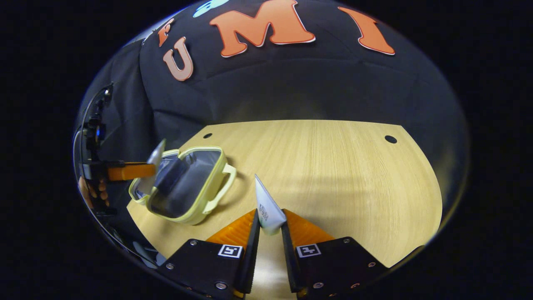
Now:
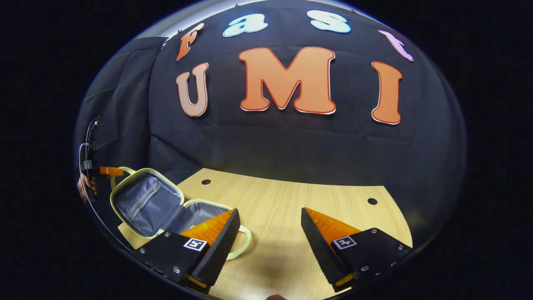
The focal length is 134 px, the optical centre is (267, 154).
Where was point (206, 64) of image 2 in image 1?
[183, 37]
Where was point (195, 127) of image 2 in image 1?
[188, 88]
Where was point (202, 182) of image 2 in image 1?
[204, 137]
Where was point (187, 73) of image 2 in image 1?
[170, 50]
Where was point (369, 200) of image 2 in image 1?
[386, 137]
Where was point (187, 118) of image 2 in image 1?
[180, 84]
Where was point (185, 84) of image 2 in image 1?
[171, 58]
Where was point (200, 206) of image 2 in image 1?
[196, 156]
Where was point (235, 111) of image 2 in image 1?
[219, 61]
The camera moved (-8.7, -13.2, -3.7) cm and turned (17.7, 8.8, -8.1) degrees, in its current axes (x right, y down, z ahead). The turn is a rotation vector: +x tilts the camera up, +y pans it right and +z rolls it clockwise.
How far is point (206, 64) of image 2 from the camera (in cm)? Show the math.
Same point in image 1: (183, 37)
Lens distortion: too large to triangulate
Estimated depth ≈ 45.2 cm
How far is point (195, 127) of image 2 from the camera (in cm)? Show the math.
Same point in image 1: (188, 88)
Lens distortion: too large to triangulate
Estimated depth ≈ 65.7 cm
